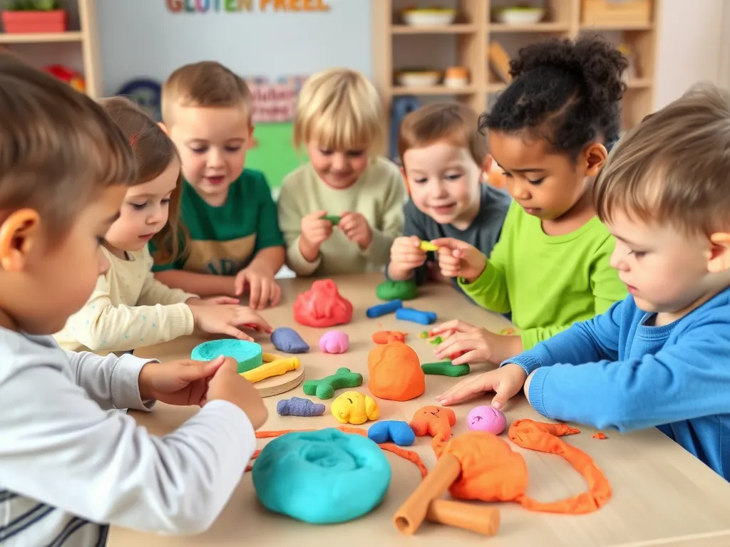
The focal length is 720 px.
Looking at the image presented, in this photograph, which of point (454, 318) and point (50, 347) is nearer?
point (50, 347)

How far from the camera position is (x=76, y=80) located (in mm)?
2979

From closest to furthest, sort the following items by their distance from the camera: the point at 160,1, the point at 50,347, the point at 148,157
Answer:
the point at 50,347
the point at 148,157
the point at 160,1

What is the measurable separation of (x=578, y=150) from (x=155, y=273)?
0.89 m

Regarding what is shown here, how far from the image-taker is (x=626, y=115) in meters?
3.67

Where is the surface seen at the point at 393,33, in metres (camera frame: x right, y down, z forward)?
(0.13, -1.10, 3.29)

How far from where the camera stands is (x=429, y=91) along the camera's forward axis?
10.6 feet

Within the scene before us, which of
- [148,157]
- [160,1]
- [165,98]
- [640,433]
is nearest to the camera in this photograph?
[640,433]

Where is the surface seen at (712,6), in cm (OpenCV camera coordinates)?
(177, -136, 364)

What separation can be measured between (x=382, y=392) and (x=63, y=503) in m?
0.45

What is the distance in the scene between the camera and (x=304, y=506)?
2.18ft

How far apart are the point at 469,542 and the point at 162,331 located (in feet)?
2.29

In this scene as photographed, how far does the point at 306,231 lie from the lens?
1.59m

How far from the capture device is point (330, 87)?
69.8 inches

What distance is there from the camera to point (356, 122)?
5.65ft

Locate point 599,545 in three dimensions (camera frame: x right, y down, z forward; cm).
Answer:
(21, 24, 64)

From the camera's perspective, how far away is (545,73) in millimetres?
1196

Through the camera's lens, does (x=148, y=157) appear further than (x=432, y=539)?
Yes

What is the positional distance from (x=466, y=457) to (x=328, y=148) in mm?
1156

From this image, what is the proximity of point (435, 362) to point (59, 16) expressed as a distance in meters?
2.52

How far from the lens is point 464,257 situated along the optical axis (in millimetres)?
1332

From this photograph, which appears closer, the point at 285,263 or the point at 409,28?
the point at 285,263

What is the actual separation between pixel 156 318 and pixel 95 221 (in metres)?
0.56
